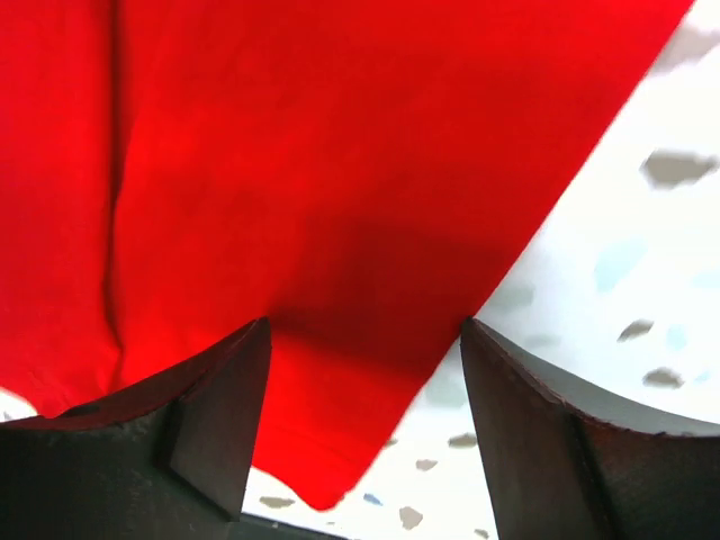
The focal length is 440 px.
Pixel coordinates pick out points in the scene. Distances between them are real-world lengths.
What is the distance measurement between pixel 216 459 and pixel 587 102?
0.122 m

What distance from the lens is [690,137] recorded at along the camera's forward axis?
0.111 metres

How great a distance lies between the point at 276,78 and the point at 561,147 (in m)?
0.077

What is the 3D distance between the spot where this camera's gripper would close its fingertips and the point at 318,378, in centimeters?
3.1

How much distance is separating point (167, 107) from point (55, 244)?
69mm

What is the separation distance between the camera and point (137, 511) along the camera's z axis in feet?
0.218

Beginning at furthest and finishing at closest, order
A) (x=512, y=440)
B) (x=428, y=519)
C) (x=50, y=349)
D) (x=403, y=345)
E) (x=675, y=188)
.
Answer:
(x=428, y=519) > (x=50, y=349) > (x=403, y=345) > (x=675, y=188) > (x=512, y=440)

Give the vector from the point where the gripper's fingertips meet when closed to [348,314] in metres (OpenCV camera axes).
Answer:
(-0.006, -0.005, 0.000)

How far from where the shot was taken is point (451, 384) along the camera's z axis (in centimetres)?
16.5

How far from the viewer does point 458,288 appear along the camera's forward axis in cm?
14.0

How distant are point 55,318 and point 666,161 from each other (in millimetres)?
213

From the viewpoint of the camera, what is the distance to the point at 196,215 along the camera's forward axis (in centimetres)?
14.0

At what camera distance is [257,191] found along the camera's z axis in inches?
5.23

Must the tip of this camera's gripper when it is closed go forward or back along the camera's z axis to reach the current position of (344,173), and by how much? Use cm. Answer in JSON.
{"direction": "back", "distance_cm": 2.4}

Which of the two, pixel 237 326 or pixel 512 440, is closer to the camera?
pixel 512 440

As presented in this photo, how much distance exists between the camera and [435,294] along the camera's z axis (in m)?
0.141

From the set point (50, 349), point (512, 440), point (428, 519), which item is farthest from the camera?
point (428, 519)

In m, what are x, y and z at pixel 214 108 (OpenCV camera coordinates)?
(-0.043, -0.047, 0.123)

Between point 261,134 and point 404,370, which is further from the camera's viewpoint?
point 404,370

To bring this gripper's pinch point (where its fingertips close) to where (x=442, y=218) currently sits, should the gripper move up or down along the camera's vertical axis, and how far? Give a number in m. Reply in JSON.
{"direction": "up", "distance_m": 0.035}

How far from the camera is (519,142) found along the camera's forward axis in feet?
0.380

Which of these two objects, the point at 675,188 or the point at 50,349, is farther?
the point at 50,349

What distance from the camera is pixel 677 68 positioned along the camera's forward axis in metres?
0.104

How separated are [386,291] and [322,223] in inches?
1.19

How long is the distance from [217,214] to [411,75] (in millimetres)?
71

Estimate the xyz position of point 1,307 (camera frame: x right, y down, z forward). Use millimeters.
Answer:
(-144, 12, 171)

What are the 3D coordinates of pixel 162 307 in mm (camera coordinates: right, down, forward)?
(-76, 11, 163)
